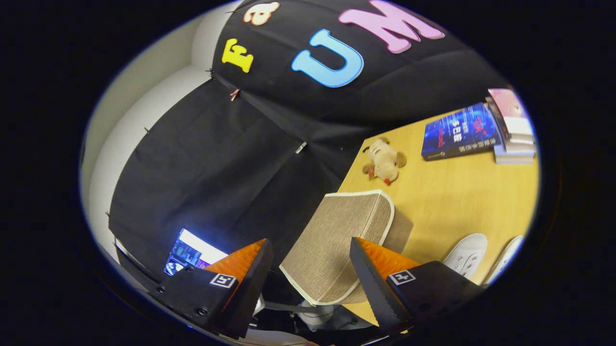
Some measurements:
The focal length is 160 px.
Q1. Quick sanity check: pixel (387,168) more than 90cm out from the camera? (Y/N)
A1. N

Q2. how far away is the storage box near (402,230) from the camera in this shot
(in cm) Use a full sentence.
A2. The storage box near (402,230) is at a depth of 27cm.

Q3. Please determine how far apart the storage box near (402,230) and the lit screen near (192,252) are. (in cm) Use a full sentence.
A3. The storage box near (402,230) and the lit screen near (192,252) are 101cm apart.

Q4. I want to know how far pixel (200,143) is from the small plush toy near (385,161). (in cm) Use a full sentence.
A4. In the real scene, pixel (200,143) and the small plush toy near (385,161) are separated by 115cm, point to point.

Q5. Estimate the distance between the camera and the small plush toy near (385,161). (in cm) Use a full sentence.
A5. Seen from the camera, the small plush toy near (385,161) lies at a depth of 51cm.

